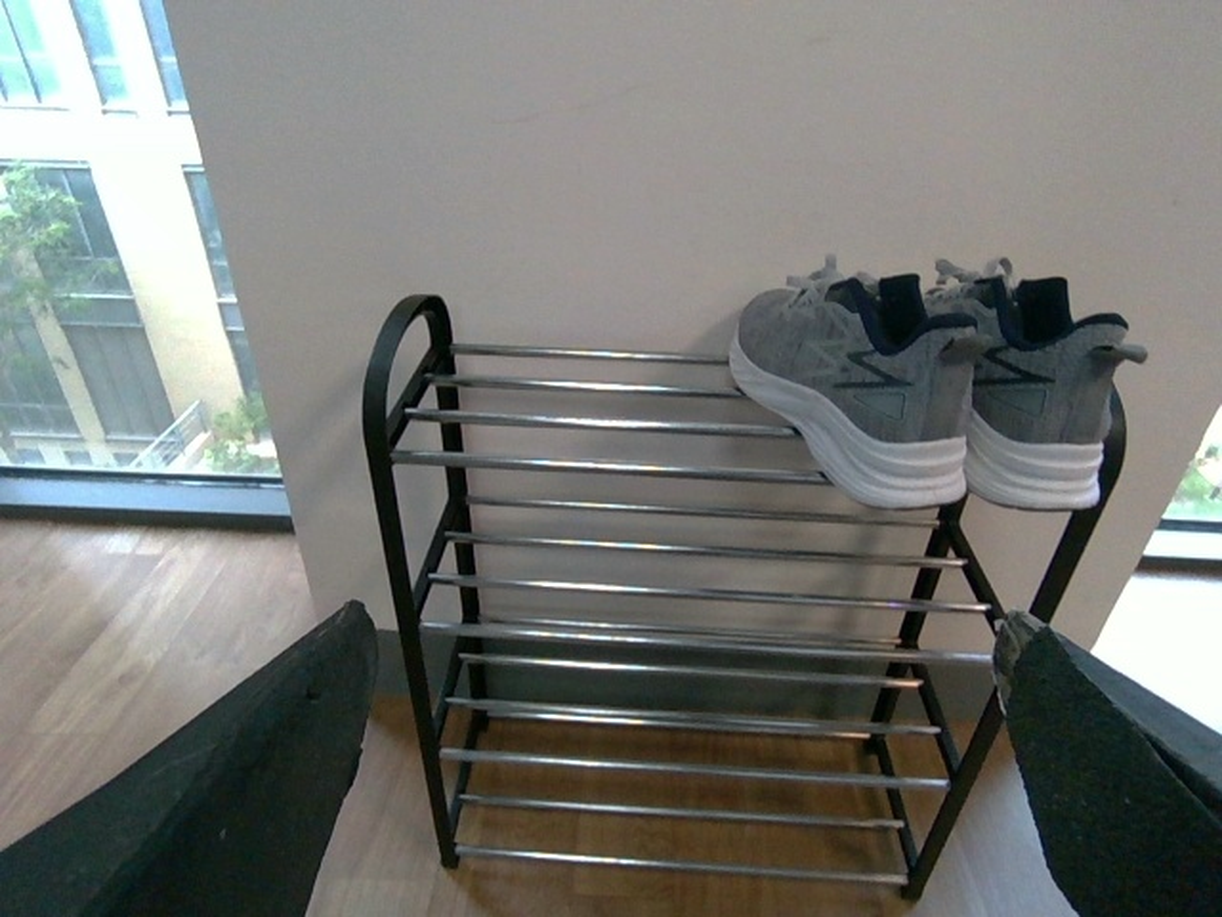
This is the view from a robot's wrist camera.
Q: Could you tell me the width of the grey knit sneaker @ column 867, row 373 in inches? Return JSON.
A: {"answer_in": 5.8}
